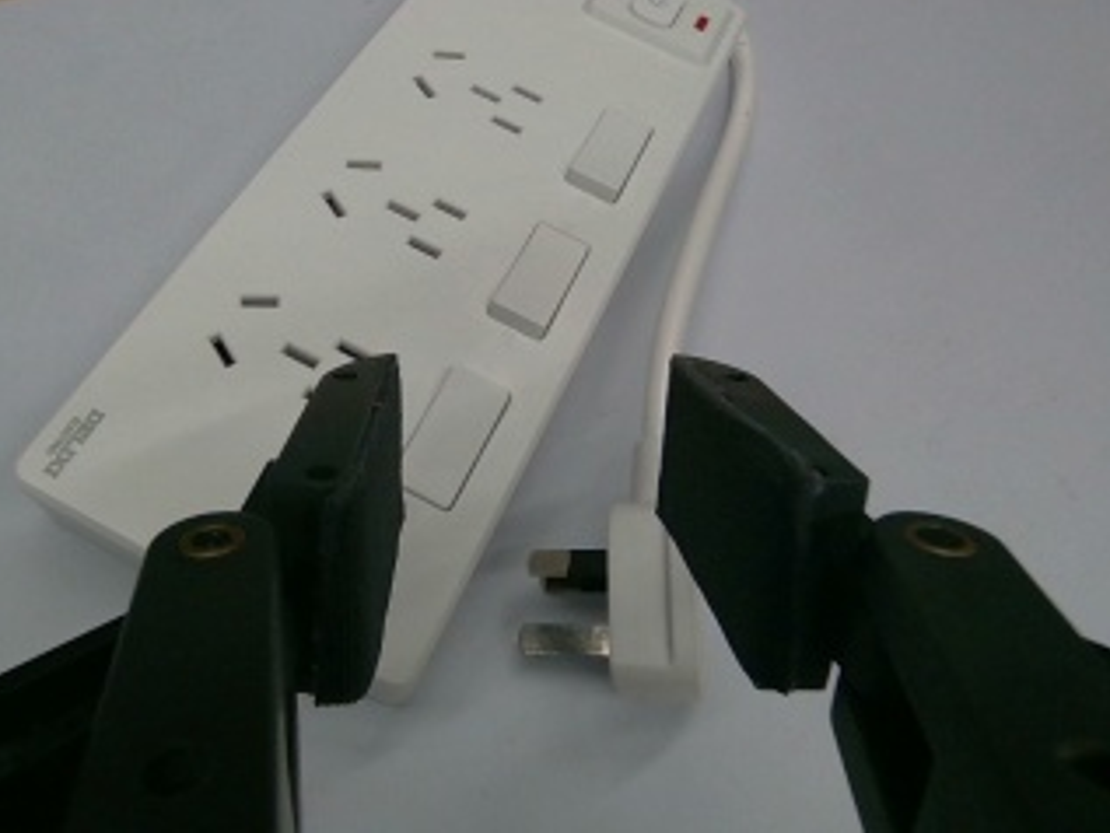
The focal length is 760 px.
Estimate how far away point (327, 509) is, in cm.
7.7
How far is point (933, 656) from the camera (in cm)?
6.1
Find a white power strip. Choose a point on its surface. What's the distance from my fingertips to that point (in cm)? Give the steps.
Where the fingertips would meet: pixel (552, 456), depth ≈ 11.2 cm
White power strip: pixel (425, 239), depth ≈ 17.5 cm
Ahead = object depth − fingertip depth = 17.5 − 11.2 = 6.3 cm
Right of the fingertips ≈ -2.3 cm
Down from the fingertips ≈ -4.6 cm
Total distance = √(ahead² + right² + down²) = √(6.3² + (-2.3)² + (-4.6)²) = 8.1 cm
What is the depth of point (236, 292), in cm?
16.3
